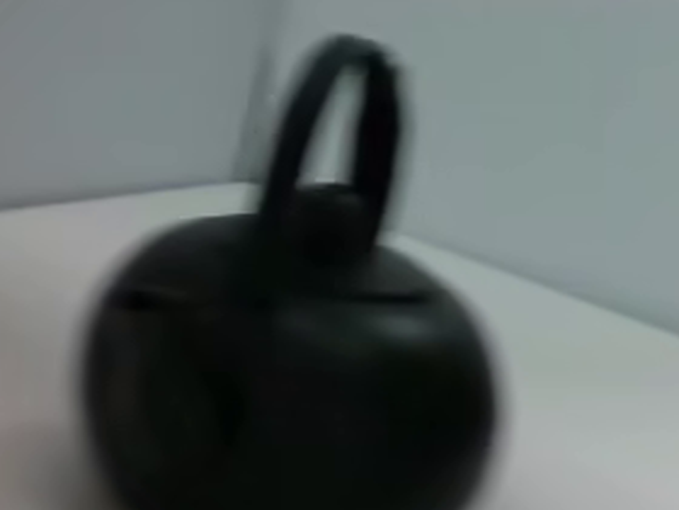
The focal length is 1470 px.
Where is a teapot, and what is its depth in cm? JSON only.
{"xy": [289, 399], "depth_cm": 41.1}
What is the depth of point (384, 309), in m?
0.435
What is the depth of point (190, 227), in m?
0.469
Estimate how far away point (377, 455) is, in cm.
41.8
